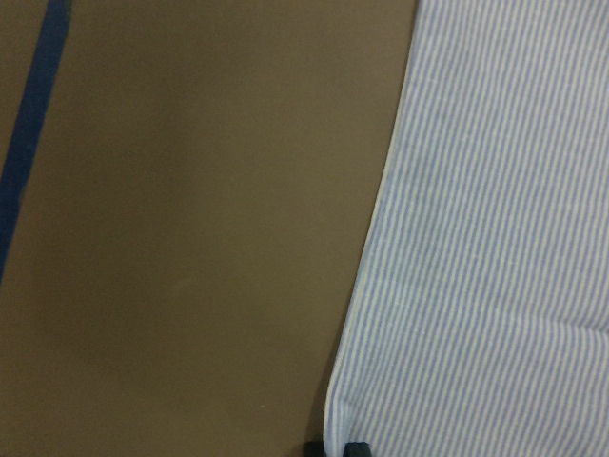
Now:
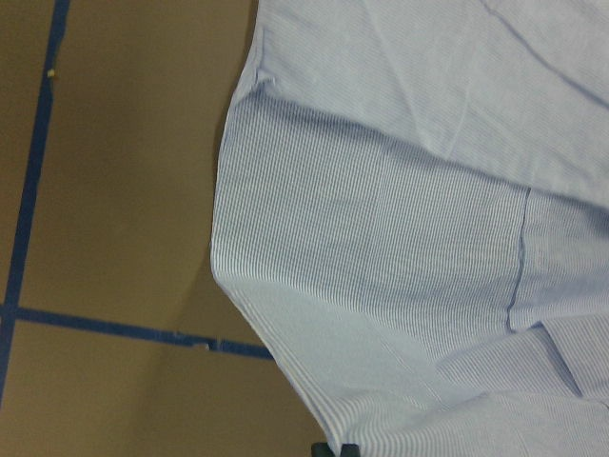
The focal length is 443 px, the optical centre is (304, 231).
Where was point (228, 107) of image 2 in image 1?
[414, 28]
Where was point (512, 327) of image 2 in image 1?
out of view
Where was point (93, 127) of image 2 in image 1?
[142, 73]
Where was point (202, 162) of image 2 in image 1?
[356, 142]
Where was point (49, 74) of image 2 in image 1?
out of view
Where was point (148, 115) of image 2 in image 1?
[250, 49]
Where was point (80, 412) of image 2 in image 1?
out of view
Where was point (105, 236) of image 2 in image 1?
[148, 299]
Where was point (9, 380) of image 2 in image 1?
out of view
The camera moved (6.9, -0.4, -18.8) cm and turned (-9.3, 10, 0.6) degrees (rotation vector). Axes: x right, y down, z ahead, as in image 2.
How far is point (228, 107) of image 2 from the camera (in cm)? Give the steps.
Same point in image 1: (414, 28)
Lens distortion: small
Corrected for the turn = (414, 28) rotated by (9.3, -10, -0.6) degrees = (338, -60)
Parallax in y = -60 − 107 = -167 px
Pixels from centre = -60 − 231 = -291 px
Depth = (focal length × move down − pixels from centre × move ahead) / parallax = (443 × (-0.4) − (-291) × (-18.8)) / (-167) = (-177.2 − 5470.8) / (-167) = -5648 / (-167) = 33.8 cm
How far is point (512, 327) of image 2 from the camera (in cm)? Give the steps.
Same point in image 1: out of view, so can't triangulate
Depth by eye ≈ 38.5 cm
